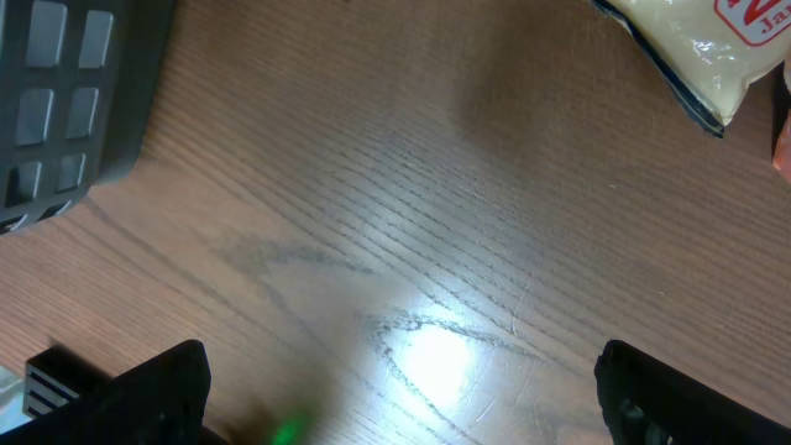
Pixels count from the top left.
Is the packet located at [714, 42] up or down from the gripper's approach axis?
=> It's up in the gripper's frame.
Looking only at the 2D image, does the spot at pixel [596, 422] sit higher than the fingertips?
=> No.
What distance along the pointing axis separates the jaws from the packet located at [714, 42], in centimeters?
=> 7.4 cm ahead.
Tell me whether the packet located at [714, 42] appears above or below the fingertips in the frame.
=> In the frame, the packet located at [714, 42] is above the fingertips.
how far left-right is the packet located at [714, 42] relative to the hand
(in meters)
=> My estimate is 0.105 m to the right.
